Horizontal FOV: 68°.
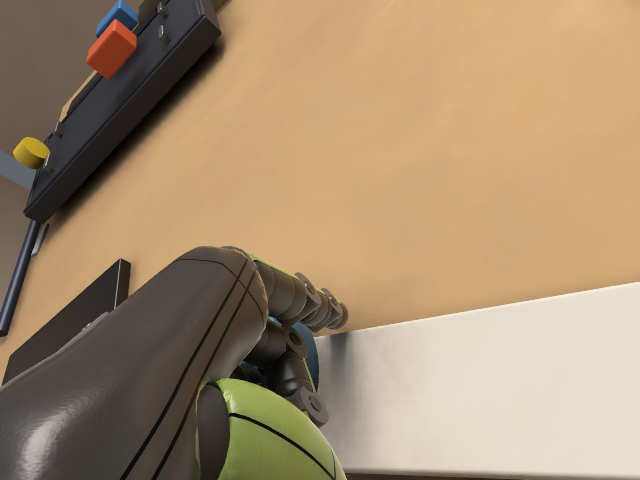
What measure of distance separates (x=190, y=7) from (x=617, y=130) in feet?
1.675

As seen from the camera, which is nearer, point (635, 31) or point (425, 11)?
point (635, 31)

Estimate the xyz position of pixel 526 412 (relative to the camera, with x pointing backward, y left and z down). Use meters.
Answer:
(-0.159, -0.069, 0.058)

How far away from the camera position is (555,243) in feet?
0.615

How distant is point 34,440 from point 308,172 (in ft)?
0.859

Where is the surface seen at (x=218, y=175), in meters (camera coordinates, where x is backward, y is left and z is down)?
(-0.398, 0.085, -0.054)

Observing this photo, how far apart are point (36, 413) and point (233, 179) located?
1.037 ft

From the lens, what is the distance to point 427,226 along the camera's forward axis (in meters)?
0.232

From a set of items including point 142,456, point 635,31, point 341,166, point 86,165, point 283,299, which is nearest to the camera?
point 142,456

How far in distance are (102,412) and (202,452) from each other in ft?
0.072

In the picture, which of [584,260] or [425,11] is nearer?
[584,260]

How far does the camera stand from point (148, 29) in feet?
2.119

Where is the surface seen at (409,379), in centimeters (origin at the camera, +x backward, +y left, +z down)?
(-19.2, -3.6, 5.6)

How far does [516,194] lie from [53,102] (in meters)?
2.120

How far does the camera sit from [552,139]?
21.0cm

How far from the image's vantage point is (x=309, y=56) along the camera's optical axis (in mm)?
394

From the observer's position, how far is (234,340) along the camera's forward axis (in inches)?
4.44

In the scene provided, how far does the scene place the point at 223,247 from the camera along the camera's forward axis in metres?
0.145

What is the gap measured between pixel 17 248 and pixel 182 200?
5.974 ft

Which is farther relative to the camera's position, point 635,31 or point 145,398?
point 635,31

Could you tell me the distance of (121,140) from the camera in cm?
57.0

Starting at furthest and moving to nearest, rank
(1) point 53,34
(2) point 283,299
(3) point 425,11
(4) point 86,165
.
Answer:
1. (1) point 53,34
2. (4) point 86,165
3. (3) point 425,11
4. (2) point 283,299

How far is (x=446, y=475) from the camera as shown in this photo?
0.551 feet
